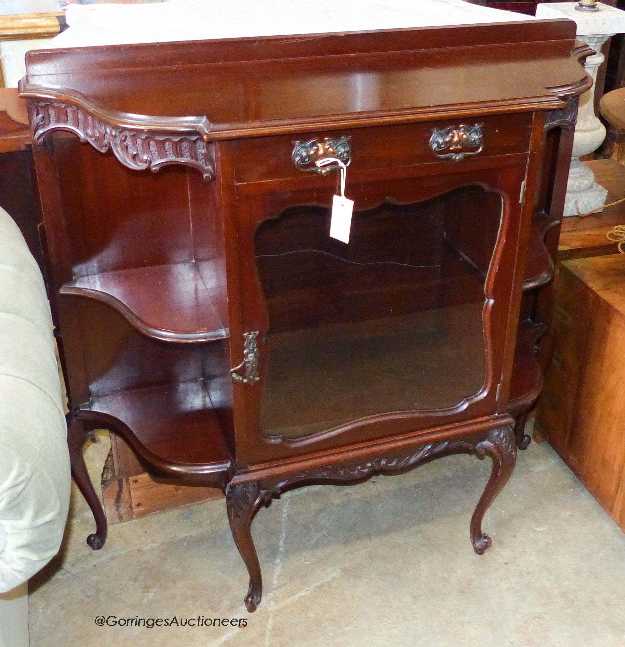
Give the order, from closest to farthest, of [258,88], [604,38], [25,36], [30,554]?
[30,554]
[258,88]
[604,38]
[25,36]

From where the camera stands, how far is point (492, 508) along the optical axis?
1406 millimetres

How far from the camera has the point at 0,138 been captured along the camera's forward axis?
1.01 metres

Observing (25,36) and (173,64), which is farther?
(25,36)

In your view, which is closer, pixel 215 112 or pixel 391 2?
pixel 215 112

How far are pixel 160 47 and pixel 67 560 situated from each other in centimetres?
86

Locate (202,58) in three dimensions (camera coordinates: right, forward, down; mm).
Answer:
(-143, 980, -345)

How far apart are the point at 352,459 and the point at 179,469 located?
9.9 inches

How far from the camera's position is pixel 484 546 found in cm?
130

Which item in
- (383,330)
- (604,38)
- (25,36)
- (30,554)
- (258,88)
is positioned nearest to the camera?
(30,554)

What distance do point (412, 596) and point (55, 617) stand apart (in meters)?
0.57

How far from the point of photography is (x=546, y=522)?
1.37 metres

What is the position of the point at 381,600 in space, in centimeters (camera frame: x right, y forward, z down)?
(11, 122, 45)

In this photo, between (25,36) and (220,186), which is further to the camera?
(25,36)

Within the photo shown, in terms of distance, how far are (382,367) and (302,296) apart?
0.17 m

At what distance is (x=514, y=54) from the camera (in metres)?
1.10

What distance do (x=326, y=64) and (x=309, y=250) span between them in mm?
250

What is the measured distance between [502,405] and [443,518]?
1.13 ft

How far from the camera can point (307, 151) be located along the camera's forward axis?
843mm

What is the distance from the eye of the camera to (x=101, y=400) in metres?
1.25

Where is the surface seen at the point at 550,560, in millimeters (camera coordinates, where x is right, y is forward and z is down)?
(408, 1294, 407)

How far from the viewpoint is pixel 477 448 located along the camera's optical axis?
1178 millimetres

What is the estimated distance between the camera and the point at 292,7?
1212 mm
